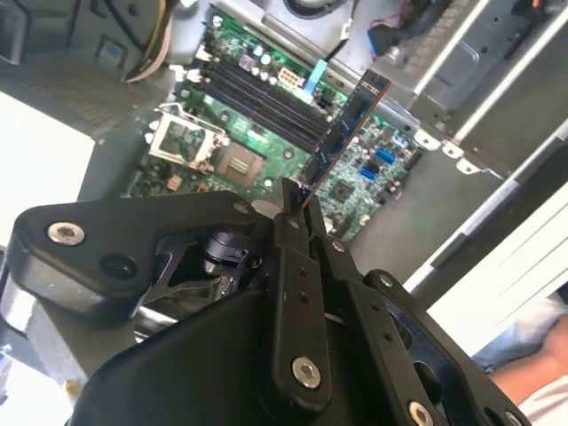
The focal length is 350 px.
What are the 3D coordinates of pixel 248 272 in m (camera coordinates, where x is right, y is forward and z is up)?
(-0.011, 0.111, -0.019)

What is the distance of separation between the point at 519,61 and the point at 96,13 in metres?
0.341

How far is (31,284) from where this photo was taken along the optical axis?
0.066 meters

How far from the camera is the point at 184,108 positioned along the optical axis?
1.120 feet

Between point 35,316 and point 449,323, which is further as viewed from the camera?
point 449,323

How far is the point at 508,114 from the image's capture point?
0.282 meters

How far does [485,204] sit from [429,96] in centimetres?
16.7

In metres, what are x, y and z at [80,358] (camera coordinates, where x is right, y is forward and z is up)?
(-0.035, 0.060, -0.025)

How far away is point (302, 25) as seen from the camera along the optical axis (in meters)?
0.322

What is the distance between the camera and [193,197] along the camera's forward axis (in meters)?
0.104

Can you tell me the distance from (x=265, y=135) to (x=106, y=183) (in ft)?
0.511

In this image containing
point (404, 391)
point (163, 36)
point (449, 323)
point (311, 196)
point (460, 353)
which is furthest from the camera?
point (449, 323)

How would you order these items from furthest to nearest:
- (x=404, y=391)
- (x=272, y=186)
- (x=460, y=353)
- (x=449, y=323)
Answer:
(x=449, y=323) > (x=272, y=186) > (x=460, y=353) > (x=404, y=391)

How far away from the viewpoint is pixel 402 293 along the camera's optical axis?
112mm

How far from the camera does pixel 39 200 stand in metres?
0.239

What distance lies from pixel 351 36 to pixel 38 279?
0.330m

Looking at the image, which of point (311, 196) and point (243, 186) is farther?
point (243, 186)

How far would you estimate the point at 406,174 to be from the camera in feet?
1.233

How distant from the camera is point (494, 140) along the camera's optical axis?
11.17 inches

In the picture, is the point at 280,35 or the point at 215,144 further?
the point at 215,144

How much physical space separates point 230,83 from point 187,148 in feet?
0.270

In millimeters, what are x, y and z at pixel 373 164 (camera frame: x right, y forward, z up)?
(93, 364, 50)

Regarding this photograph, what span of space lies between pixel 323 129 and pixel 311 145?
0.067ft
